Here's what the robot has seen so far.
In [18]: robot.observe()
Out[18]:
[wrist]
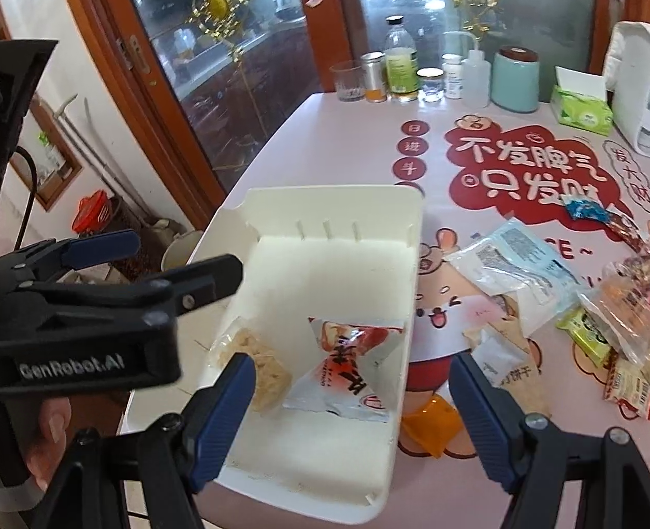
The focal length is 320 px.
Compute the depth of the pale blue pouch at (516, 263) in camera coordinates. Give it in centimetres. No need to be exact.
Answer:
30 cm
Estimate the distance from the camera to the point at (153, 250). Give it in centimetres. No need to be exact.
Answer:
133 cm
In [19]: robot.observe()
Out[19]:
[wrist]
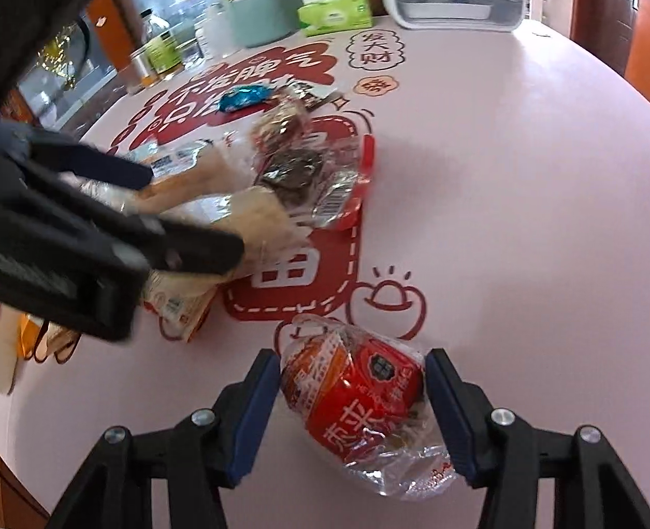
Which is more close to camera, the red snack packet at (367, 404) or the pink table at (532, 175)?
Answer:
the red snack packet
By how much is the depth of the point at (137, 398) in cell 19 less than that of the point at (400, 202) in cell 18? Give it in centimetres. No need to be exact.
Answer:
17 cm
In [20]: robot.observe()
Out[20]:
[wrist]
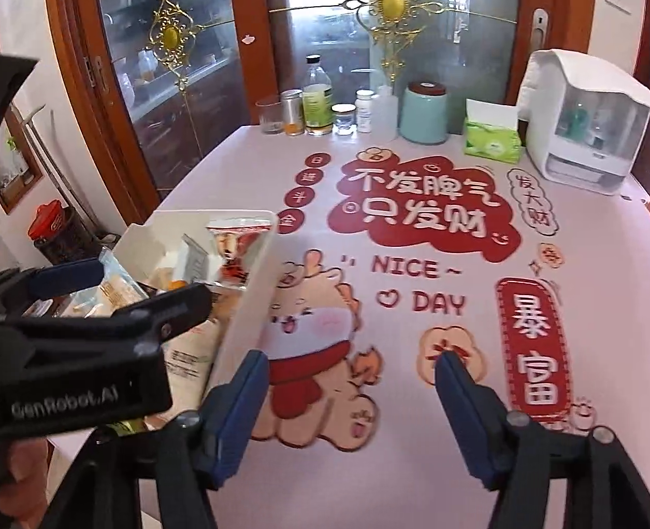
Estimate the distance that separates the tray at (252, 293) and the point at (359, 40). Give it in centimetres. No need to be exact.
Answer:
66 cm
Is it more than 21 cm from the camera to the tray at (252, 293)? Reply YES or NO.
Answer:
YES
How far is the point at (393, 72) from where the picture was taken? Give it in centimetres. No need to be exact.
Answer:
65 cm
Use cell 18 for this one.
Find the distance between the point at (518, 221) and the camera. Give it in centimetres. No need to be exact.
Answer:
34 cm
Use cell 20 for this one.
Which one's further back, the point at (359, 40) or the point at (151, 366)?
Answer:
the point at (359, 40)
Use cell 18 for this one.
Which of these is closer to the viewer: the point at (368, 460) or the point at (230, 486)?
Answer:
the point at (230, 486)
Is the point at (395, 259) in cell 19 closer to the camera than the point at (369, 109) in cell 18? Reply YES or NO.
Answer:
YES
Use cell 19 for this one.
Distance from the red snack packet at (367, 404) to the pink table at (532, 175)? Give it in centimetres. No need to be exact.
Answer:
20 cm
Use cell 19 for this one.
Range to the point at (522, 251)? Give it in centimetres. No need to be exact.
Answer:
16 cm
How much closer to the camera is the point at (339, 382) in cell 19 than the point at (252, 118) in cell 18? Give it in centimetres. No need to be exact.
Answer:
83 cm
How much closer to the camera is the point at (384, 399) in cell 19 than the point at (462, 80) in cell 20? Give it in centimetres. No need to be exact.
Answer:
53 cm
